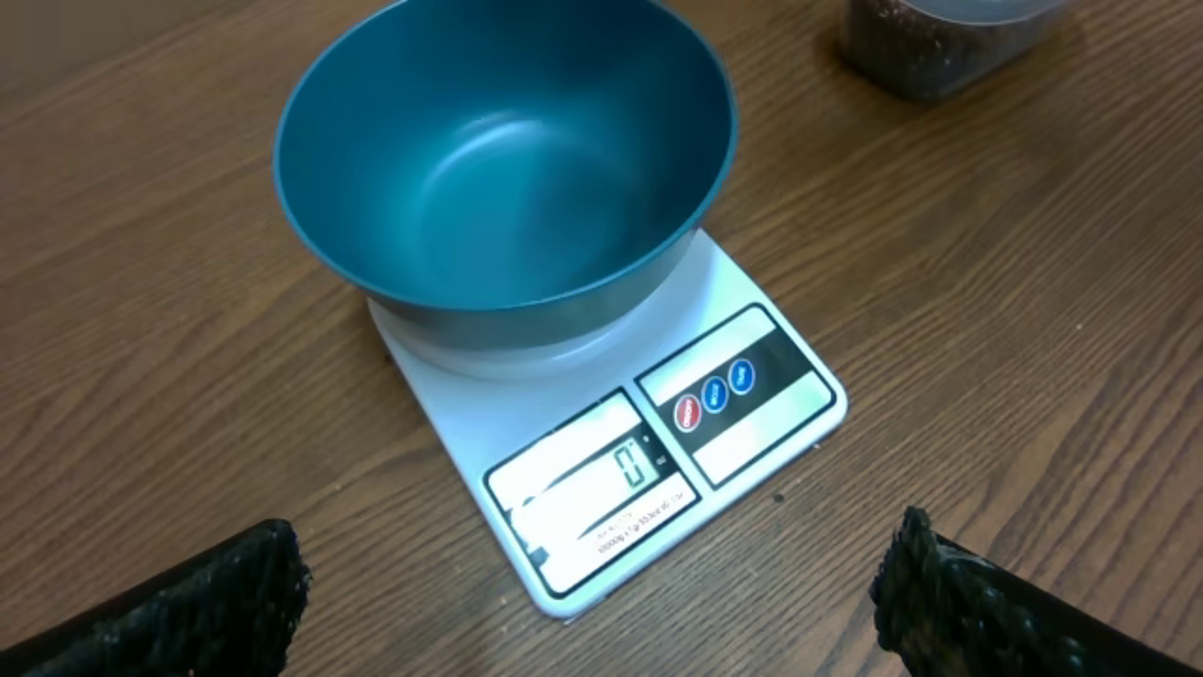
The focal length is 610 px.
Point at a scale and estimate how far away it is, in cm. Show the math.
Pixel: (611, 431)
Edge pixels: (457, 468), (758, 290)
Size in pixels = √((758 − 457)² + (468 − 290)²) = 350 px
Physical size ≈ 15.0 cm
Distance from the camera = focal length × physical size / size in pixels = 610 × 15.0 / 350 = 26.1 cm
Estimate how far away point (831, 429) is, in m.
0.253
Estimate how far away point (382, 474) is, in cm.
26.3
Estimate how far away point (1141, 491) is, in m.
0.249
